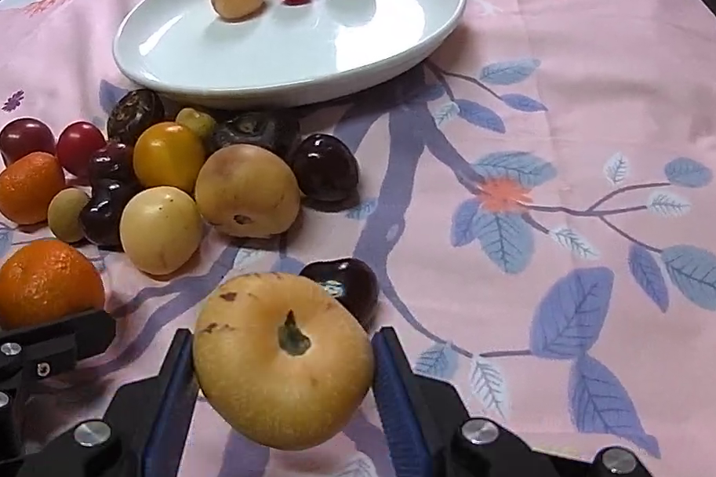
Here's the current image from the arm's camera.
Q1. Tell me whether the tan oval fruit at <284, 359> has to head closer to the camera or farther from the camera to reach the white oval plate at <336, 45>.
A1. Farther.

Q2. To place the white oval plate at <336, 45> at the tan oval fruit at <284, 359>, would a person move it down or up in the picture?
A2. Down.

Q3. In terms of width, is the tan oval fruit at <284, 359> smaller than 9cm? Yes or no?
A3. Yes.

